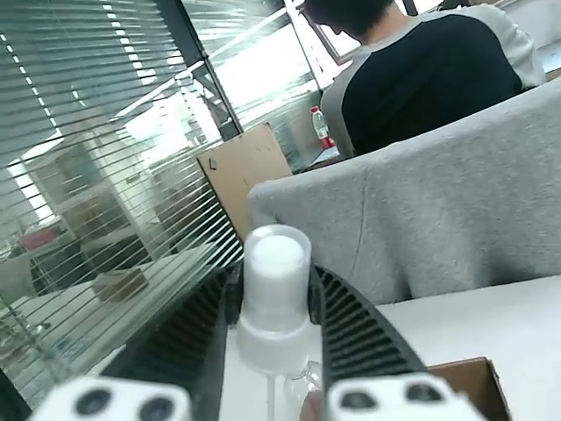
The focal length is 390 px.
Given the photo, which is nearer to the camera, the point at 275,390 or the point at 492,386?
the point at 492,386

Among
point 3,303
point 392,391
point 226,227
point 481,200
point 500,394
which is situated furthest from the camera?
point 226,227

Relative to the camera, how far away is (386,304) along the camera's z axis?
507mm

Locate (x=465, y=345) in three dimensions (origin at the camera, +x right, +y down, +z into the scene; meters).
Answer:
(0.173, 0.132, 0.391)

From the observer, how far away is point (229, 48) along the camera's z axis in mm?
1156

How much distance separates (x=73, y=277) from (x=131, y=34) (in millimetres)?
535

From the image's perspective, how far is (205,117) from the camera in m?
1.019

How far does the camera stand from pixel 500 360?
357mm

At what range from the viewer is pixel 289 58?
143.6 centimetres

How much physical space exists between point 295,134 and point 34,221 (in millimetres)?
893

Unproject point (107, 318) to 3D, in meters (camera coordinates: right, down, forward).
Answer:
(-0.347, 0.206, 0.756)

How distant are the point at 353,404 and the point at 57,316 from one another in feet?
2.469

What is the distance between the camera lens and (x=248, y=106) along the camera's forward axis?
118.8 cm

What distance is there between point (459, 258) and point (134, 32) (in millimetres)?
823

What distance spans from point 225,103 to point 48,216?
557 mm

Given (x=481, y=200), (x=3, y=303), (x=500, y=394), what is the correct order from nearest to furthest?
1. (x=500, y=394)
2. (x=481, y=200)
3. (x=3, y=303)

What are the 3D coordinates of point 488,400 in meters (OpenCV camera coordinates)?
(0.154, 0.147, 0.306)

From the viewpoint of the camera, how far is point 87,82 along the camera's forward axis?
30.25 inches

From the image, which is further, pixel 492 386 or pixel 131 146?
pixel 131 146

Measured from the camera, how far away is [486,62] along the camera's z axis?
64.2 cm

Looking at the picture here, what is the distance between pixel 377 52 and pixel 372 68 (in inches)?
1.10

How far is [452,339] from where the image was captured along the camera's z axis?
1.326 feet

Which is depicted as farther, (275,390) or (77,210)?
(77,210)
